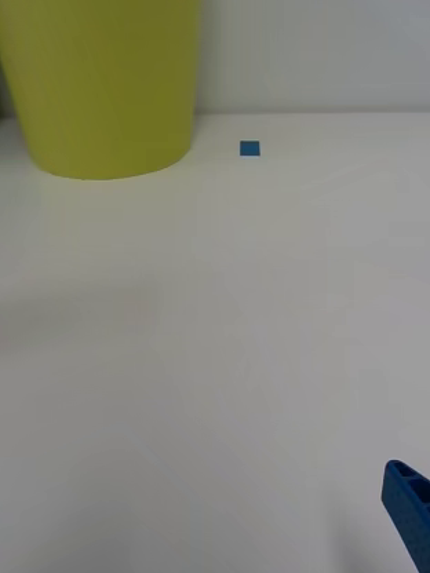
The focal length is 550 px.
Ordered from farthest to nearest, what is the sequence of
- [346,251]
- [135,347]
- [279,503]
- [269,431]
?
[346,251], [135,347], [269,431], [279,503]

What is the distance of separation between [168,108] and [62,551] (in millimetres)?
369

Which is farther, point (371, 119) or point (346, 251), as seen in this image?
point (371, 119)

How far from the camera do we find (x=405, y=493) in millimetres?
130

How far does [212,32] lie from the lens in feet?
1.88

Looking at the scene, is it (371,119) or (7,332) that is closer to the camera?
(7,332)

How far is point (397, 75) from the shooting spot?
23.75 inches

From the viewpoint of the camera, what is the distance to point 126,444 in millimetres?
238

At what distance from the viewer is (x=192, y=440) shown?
0.24 m

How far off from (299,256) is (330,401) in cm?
13.3

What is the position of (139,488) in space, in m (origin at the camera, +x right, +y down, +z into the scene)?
(-0.031, 0.084, 0.218)

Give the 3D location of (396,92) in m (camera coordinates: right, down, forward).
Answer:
(0.196, -0.209, 0.614)

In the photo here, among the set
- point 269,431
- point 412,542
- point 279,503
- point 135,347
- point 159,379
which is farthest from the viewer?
point 135,347

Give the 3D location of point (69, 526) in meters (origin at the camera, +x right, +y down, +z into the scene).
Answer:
(-0.057, 0.095, 0.203)

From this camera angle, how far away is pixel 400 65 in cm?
59.8

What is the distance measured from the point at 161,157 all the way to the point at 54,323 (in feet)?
0.74

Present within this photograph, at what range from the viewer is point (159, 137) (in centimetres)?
47.3

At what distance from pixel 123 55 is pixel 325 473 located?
336mm

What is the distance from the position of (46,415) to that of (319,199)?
283 millimetres

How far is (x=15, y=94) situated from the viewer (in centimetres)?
45.8

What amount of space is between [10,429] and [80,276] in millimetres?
129

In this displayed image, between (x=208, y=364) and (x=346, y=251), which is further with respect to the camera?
(x=346, y=251)

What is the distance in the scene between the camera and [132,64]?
0.42m
